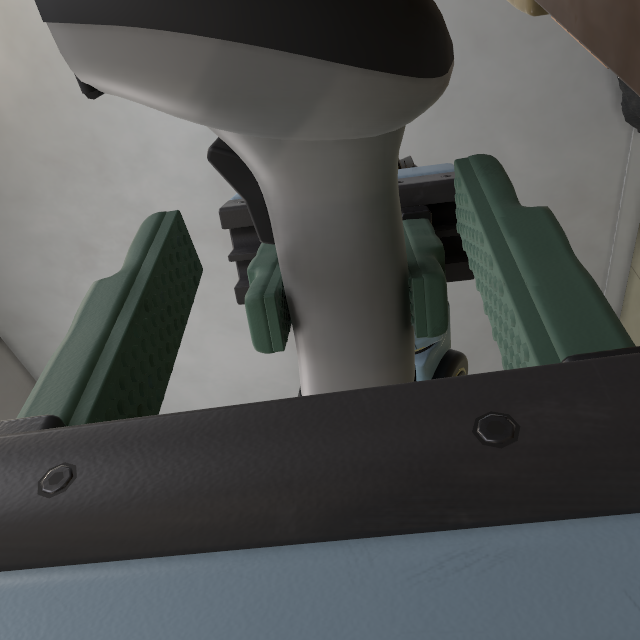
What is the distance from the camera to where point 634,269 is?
2138 millimetres

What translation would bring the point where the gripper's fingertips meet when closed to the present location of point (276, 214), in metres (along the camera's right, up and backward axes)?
(-0.012, 0.003, -0.009)

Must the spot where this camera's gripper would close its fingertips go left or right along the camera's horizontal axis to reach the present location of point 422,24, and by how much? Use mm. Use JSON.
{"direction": "right", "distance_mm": 23}

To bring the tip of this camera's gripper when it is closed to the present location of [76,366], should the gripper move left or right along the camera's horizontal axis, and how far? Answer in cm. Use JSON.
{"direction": "left", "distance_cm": 4.4}

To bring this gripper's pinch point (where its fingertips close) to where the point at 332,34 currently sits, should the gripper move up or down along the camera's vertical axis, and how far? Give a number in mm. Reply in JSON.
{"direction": "up", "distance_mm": 32}

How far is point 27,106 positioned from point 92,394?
200.0 cm

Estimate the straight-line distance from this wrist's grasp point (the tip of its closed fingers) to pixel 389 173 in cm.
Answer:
2.2

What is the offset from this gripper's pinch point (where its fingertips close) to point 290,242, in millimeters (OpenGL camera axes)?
(-8, -5, -12)

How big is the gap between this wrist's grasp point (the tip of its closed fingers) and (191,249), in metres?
0.035

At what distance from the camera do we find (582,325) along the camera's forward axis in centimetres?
8.6

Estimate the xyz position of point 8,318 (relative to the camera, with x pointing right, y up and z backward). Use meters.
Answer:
(-1.306, 0.006, -2.366)

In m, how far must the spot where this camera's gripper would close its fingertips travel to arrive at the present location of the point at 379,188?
0.018

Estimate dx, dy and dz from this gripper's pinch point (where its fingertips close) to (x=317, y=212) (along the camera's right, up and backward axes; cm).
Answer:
(-0.1, 0.2, -0.3)

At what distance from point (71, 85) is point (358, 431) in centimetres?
196.3

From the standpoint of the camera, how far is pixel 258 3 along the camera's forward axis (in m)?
0.113

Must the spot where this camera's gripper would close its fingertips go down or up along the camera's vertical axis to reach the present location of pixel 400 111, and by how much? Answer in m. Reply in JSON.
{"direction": "up", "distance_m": 0.021}

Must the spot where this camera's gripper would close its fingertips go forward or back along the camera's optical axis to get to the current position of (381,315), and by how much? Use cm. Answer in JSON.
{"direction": "forward", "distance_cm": 2.2}

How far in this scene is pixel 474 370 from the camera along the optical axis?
101.39 inches

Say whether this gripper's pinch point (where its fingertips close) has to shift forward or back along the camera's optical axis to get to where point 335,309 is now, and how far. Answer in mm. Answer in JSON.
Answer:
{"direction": "forward", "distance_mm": 21}

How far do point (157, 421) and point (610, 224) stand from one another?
227.9cm
